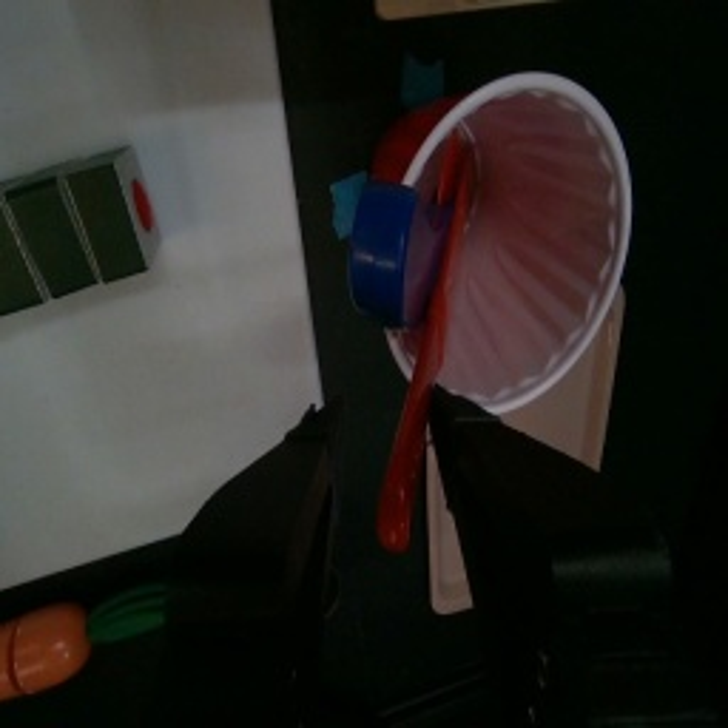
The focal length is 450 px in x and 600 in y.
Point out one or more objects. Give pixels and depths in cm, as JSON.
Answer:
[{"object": "cutting board", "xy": [160, 402], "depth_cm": 27.9}, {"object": "sushi roll", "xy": [75, 231], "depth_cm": 20.2}]

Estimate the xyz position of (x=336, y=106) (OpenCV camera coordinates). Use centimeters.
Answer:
(-1.7, -10.7, 24.6)

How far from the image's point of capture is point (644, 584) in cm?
7.1

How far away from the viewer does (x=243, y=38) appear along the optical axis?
0.225 m

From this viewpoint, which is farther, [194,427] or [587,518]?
[194,427]

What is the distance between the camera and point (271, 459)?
0.102 metres

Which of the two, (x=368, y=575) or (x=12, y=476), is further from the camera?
(x=368, y=575)

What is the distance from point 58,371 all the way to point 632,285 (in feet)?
1.296

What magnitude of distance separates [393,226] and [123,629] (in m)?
0.322

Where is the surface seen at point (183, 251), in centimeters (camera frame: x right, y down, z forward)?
(-10.5, -4.8, 25.2)

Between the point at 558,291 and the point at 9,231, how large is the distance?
0.797ft

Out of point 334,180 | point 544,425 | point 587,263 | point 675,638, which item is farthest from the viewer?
point 544,425

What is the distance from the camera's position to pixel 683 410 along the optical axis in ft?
1.304

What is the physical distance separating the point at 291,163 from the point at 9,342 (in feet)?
0.574

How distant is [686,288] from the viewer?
35.1 cm

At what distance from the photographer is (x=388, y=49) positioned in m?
0.242

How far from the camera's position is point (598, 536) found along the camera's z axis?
7.2cm

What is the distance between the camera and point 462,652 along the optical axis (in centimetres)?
44.3
